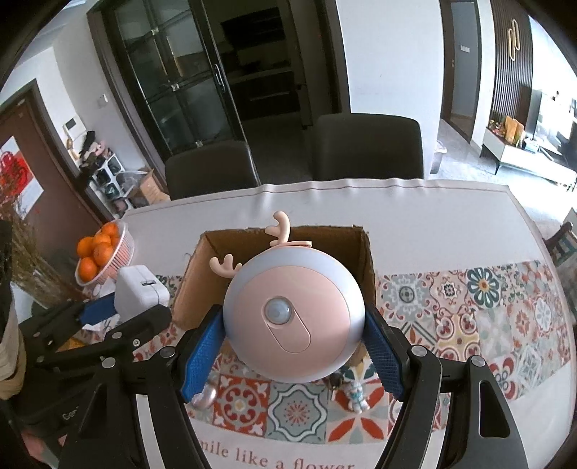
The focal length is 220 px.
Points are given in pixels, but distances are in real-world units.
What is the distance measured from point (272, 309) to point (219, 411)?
1.085ft

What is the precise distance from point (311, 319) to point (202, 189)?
2.358 ft

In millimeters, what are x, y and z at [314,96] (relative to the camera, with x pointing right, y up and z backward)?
(154, 1022, -1238)

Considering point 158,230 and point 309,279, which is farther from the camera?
point 158,230

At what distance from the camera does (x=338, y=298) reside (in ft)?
0.304

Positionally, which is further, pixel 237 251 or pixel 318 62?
pixel 318 62

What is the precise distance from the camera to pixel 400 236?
1.417 feet

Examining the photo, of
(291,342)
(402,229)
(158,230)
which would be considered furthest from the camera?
(158,230)

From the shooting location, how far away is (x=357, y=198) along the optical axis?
1.709 feet

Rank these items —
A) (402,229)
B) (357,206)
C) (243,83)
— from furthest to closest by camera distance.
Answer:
(243,83) > (357,206) > (402,229)

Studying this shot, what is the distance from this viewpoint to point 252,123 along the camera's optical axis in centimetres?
292.6

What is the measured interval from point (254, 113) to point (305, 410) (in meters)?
3.483

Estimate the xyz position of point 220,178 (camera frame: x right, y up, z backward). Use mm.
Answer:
(-229, 224, -665)

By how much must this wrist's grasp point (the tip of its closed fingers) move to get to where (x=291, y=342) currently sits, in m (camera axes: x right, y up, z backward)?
(-0.001, -0.005, 0.037)

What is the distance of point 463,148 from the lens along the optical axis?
1871mm

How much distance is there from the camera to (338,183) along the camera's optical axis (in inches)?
22.29

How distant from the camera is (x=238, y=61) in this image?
222.7 cm

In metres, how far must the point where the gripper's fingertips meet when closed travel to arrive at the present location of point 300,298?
0.040

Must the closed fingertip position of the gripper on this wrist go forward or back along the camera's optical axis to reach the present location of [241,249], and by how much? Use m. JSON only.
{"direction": "forward", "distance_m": 0.201}

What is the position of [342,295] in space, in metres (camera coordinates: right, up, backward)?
(0.022, -0.020, -0.093)

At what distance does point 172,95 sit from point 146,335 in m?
1.708

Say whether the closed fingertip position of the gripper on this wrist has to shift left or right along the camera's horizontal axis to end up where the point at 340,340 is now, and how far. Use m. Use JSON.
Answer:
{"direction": "right", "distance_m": 0.021}

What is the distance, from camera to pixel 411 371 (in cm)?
6.5

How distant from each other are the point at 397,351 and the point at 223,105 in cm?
159.6

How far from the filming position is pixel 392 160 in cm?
64.4

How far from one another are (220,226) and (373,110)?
1148mm

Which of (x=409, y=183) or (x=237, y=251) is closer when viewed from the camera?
(x=237, y=251)
